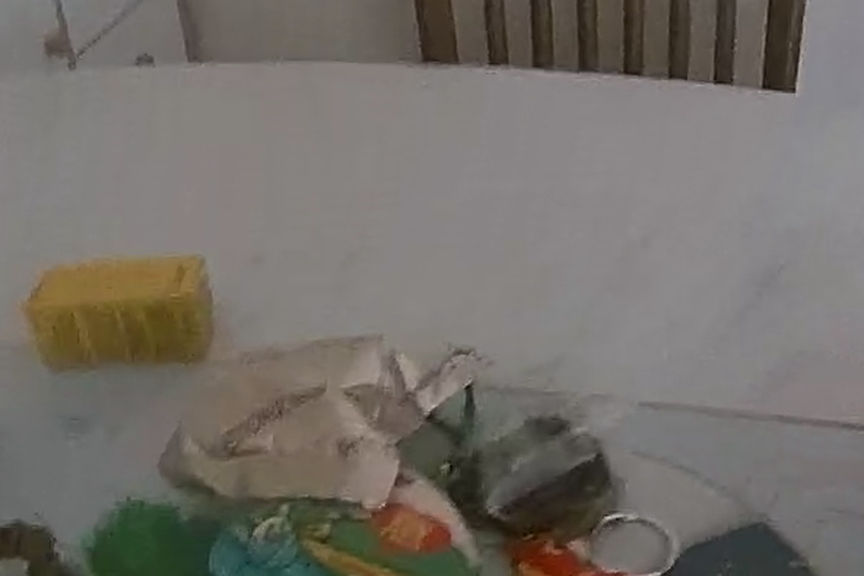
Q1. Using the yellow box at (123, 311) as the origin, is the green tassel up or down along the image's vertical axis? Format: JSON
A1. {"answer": "down"}

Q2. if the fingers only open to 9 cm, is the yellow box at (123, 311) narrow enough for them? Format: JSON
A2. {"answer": true}

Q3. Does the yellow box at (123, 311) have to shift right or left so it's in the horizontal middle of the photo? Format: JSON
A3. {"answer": "right"}

